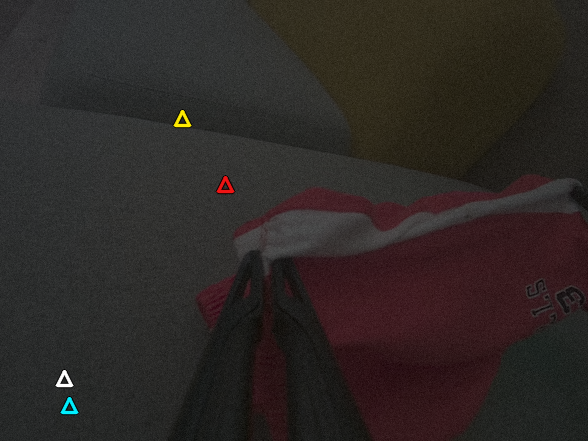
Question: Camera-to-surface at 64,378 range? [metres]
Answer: It's about 0.118 meters away.

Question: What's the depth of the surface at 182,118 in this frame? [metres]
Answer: It's about 0.465 meters away.

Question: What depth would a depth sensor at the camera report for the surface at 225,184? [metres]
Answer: Approximately 0.264 meters.

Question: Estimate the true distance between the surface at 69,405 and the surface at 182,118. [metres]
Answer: ~0.434 meters

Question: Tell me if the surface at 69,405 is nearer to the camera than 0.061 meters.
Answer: no

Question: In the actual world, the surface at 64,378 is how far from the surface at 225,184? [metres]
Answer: It comes to 0.183 meters.

